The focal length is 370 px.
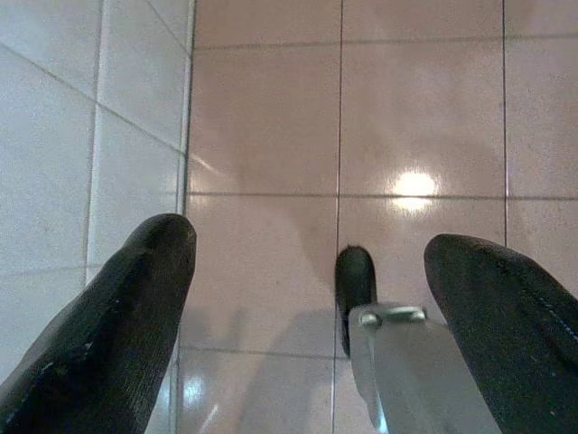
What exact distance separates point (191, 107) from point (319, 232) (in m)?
0.35

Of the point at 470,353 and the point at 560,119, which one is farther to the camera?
the point at 560,119

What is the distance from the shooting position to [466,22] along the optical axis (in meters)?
0.69

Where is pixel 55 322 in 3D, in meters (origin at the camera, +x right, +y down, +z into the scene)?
(-0.040, 0.018, 0.061)

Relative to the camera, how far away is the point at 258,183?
2.327 feet

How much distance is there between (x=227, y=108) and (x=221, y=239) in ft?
0.84

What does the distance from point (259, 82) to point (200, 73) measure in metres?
0.12

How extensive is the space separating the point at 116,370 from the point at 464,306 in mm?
73

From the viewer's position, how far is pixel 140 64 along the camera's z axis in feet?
1.79

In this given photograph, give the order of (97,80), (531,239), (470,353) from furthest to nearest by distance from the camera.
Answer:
(531,239) > (97,80) > (470,353)

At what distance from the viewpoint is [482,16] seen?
0.68 metres

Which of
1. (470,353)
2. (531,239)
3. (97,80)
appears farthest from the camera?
(531,239)

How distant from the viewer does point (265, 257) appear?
700 millimetres

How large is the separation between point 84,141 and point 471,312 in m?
0.47

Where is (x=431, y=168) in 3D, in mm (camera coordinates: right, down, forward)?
(252, -86, 673)

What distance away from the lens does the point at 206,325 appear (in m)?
0.70

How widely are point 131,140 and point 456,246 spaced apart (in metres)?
0.54

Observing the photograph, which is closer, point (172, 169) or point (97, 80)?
point (97, 80)

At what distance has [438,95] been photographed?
680 mm

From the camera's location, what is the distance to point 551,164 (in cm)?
65.2

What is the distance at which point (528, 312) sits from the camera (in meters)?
0.07

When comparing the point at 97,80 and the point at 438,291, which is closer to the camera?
the point at 438,291

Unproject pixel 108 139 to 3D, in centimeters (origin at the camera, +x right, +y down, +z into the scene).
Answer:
(-24.5, -10.0, 48.4)
